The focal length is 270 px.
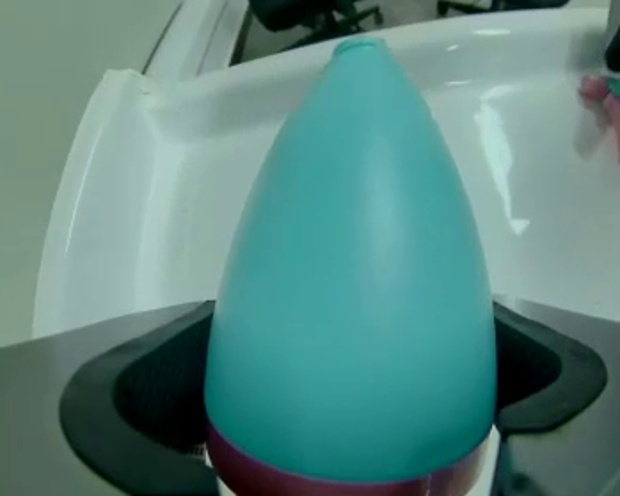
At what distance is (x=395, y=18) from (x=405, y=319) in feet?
5.622

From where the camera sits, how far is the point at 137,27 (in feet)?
2.813

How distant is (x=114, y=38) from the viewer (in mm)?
765

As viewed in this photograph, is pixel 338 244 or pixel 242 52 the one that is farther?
pixel 242 52

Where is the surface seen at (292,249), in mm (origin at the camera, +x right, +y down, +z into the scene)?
(-5, 1, 70)

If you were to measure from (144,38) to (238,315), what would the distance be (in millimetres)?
1494

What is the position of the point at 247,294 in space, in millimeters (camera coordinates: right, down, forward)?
(-17, 13, 76)

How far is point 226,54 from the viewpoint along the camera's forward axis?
1.239 meters

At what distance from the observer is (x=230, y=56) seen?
1266 millimetres

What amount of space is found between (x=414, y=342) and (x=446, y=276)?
0.018m

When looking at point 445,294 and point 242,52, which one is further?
point 242,52

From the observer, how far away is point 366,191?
0.217ft

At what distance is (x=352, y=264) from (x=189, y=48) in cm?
138.9

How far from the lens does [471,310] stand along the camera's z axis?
0.223 ft

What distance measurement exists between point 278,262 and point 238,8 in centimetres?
197.6

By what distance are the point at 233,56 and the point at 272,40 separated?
27.0cm

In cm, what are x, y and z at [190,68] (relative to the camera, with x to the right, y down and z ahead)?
(-56.9, -77.3, 99.1)

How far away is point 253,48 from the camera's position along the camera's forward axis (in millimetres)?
1357

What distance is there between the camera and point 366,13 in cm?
103.7

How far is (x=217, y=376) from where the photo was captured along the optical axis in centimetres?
8.6
